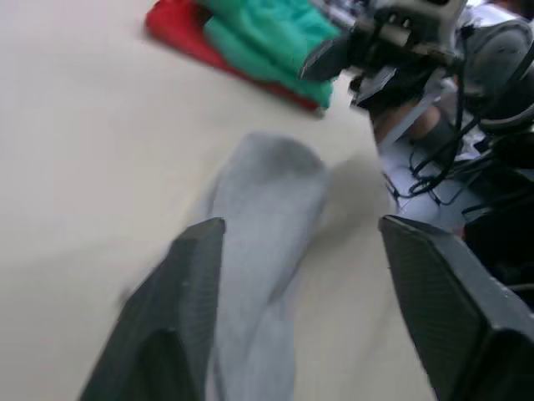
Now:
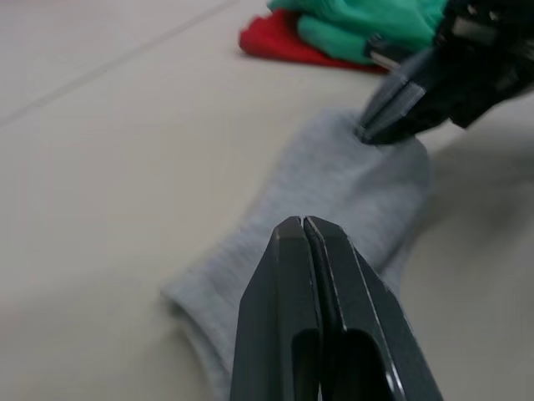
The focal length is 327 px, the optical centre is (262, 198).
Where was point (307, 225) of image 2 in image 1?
on the gripper
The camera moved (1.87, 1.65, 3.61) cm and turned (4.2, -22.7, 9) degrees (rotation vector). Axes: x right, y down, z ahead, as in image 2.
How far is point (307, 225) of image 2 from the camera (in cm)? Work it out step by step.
Same point in image 1: it moves with the camera, so can't triangulate
Depth by eye ≈ 8.5 cm
